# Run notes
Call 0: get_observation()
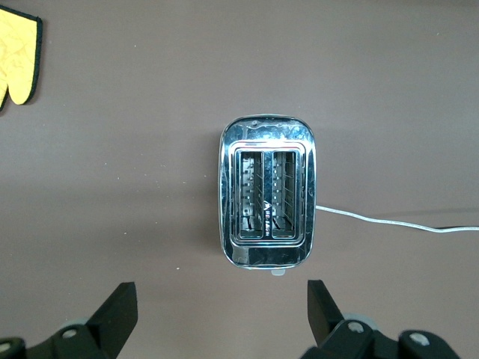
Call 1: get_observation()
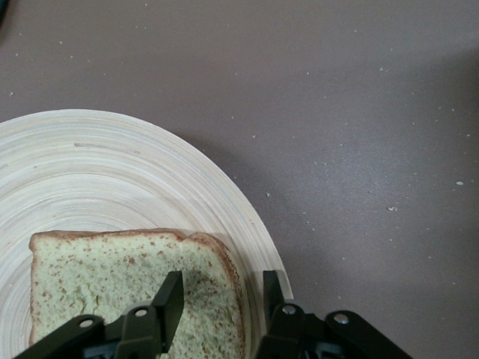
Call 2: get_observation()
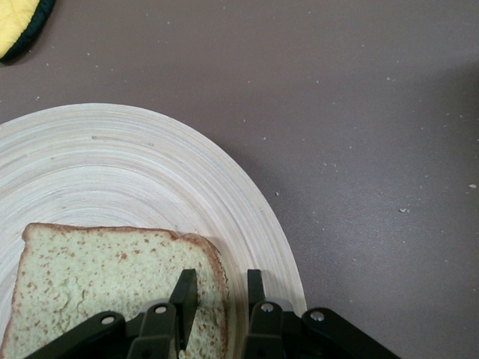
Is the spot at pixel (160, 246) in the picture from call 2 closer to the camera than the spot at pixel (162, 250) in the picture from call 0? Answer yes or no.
yes

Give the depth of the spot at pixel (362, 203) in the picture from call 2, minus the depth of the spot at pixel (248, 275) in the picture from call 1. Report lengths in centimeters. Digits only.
3.2

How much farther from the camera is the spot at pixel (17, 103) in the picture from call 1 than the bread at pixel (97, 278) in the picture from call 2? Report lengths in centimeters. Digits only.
8.5

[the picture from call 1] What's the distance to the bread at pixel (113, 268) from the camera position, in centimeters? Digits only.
17.5

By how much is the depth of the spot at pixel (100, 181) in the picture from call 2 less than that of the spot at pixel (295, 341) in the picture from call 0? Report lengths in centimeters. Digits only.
46.8

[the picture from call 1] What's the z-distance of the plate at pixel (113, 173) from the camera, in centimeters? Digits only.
19.7

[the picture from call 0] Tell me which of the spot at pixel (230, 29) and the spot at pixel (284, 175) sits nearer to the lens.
spot at pixel (284, 175)

